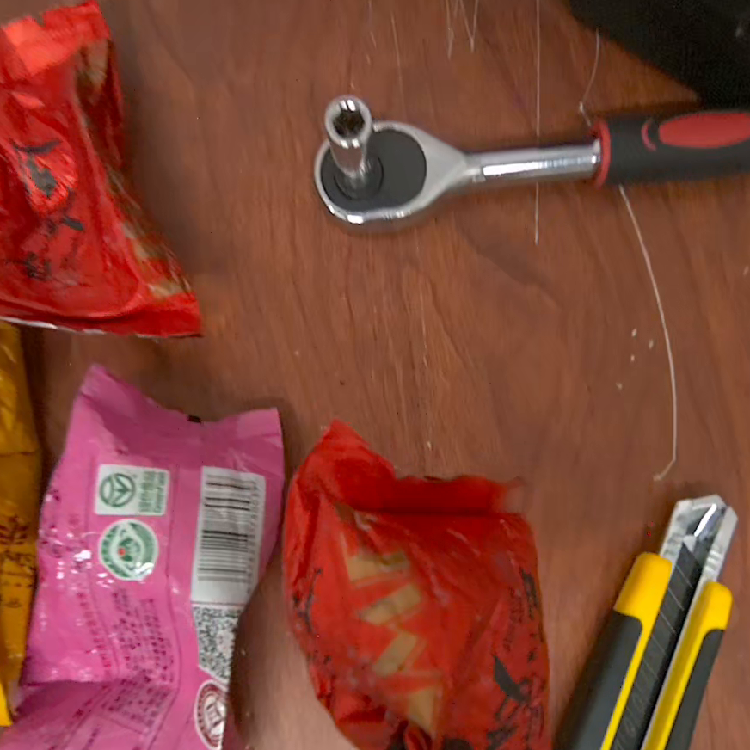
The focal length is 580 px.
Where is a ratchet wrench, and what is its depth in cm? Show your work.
Pixel: (386, 169)
Opposite edges: (315, 161), (747, 172)
Size in the image = sqrt((747 - 315)^2 + (172 - 161)^2) = 432 px
True size ≈ 12.9 cm
Depth = focal length * true size / size in the image = 580 * 12.9 / 432 = 17.3 cm
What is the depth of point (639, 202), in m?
0.185
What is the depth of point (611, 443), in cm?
18.2
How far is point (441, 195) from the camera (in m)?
0.169
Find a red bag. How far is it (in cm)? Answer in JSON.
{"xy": [82, 267], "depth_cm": 15.7}
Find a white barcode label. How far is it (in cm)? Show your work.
Pixel: (231, 492)
Opposite edges: (222, 605), (235, 470)
Size in the image = sqrt((235 - 222)^2 + (605 - 470)^2) = 136 px
True size ≈ 3.2 cm
Depth = focal length * true size / size in the image = 580 * 3.2 / 136 = 13.6 cm
